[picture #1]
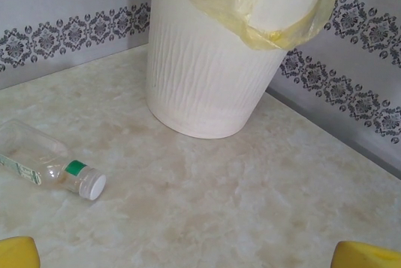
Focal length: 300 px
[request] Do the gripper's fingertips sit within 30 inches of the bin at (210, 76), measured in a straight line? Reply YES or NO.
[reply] YES
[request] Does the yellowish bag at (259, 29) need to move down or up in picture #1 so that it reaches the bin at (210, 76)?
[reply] down
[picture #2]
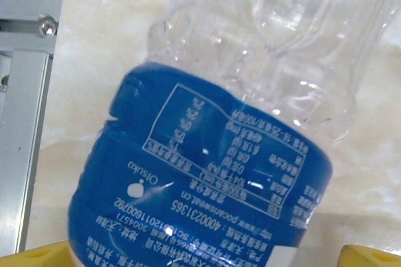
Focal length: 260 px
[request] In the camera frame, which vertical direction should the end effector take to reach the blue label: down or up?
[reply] up
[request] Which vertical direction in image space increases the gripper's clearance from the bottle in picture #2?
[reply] down
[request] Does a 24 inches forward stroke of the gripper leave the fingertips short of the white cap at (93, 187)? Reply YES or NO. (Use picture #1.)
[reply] NO
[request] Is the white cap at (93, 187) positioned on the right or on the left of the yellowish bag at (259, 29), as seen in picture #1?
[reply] left
